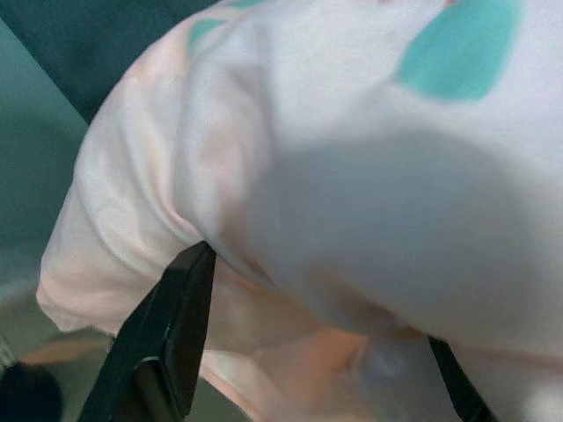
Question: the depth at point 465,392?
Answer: 7.3 cm

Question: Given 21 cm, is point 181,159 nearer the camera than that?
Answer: yes

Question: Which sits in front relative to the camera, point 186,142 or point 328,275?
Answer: point 328,275

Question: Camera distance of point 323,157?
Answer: 6.8 cm

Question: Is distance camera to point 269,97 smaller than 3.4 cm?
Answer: no

